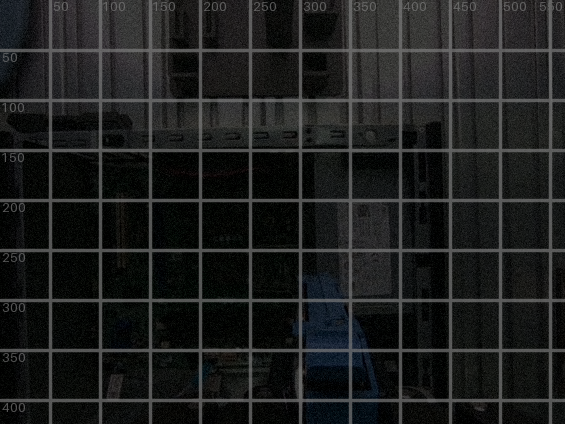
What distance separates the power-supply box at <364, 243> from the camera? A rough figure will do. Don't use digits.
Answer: Three hundred twenty-three millimetres.
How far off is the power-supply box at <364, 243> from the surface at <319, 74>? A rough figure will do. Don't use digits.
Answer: Two hundred thirteen millimetres.
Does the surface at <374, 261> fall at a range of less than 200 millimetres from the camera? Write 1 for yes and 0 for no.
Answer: 0
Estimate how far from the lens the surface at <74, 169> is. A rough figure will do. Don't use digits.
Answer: Four hundred thirty-nine millimetres.
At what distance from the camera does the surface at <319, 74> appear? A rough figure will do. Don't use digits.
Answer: Four hundred thirty-eight millimetres.
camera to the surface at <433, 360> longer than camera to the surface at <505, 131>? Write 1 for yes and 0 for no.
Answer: 0
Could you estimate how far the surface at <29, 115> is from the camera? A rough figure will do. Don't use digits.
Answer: Three hundred thirty millimetres.
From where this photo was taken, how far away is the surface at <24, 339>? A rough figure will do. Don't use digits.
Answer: Three hundred seventeen millimetres.
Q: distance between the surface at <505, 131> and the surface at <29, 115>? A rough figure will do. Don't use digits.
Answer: Five hundred four millimetres.
